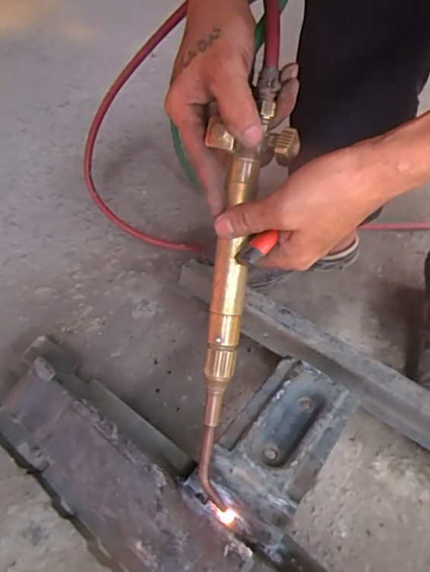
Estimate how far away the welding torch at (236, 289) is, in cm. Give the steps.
Edges: (275, 68), (219, 509)
Physical size ≈ 34.6 cm
Size in the image = √((275 - 219)² + (509 - 68)²) = 445 px
Focal length ≈ 450 px
Depth = focal length × physical size / size in the image = 450 × 34.6 / 445 = 35.0 cm
